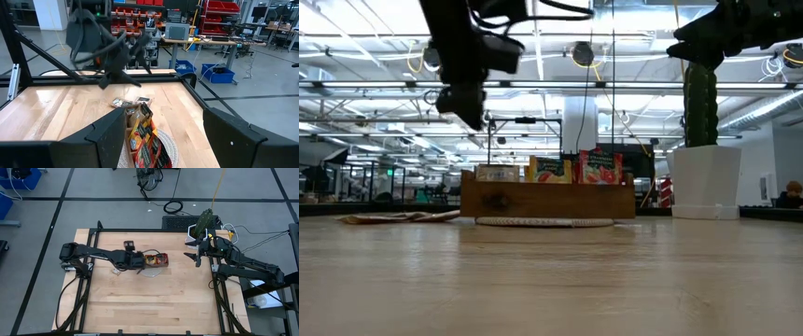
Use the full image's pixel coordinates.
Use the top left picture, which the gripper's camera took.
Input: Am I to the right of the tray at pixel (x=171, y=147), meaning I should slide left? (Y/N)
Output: N.
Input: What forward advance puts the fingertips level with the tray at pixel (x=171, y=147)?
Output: Roughly 9.1 in.
